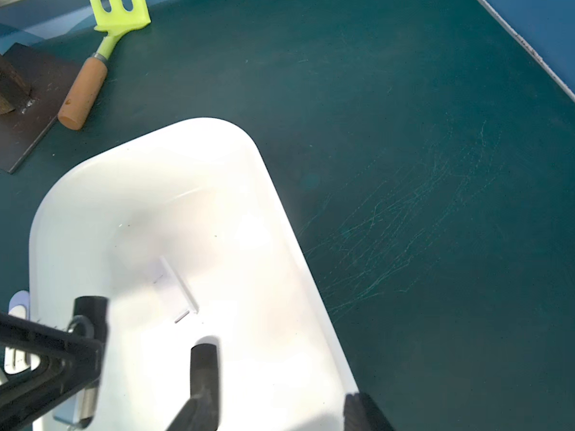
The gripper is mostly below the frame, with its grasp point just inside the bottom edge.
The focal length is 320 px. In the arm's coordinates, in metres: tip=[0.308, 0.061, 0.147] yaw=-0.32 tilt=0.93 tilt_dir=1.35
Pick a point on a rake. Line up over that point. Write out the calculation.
Rake: at (108, 47)
Spot straight below the gripper: (298, 419)
Offset right in the image ≈ -0.216 m
Offset up in the image ≈ 0.375 m
Image right, in the arm's axes = (cos(yaw), sin(yaw)) = (cos(-0.32), sin(-0.32)) = (0.949, -0.315)
Image up, in the arm's axes = (-sin(yaw), cos(yaw)) = (0.315, 0.949)
Move = offset right * image right + offset up * image up = -0.216 * (0.949, -0.315) + 0.375 * (0.315, 0.949) = (-0.087, 0.424) m
Target = tip + move = (0.308, 0.061) + (-0.087, 0.424) = (0.221, 0.485) m
Length of the move = sqrt((-0.087)^2 + 0.424^2) = 0.433 m
Lined up before the move (within 0.02 m)? 0.433 >= 0.02, so no
